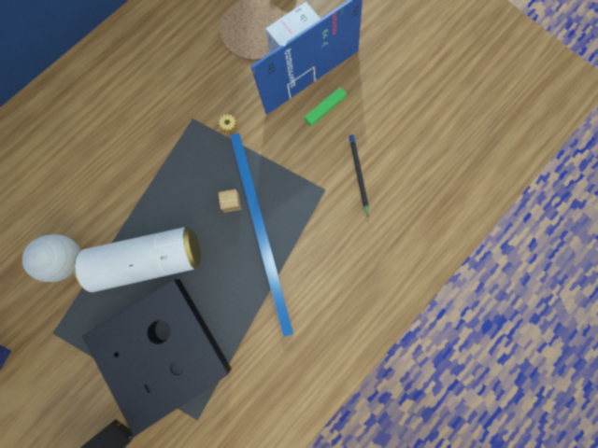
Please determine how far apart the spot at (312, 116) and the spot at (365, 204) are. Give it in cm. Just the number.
14.5
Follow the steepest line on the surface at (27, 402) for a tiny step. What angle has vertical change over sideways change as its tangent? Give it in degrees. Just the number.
0
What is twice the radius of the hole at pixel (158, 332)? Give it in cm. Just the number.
2.8
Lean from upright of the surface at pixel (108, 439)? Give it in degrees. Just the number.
0
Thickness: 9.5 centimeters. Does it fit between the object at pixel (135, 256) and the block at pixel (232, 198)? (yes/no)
No
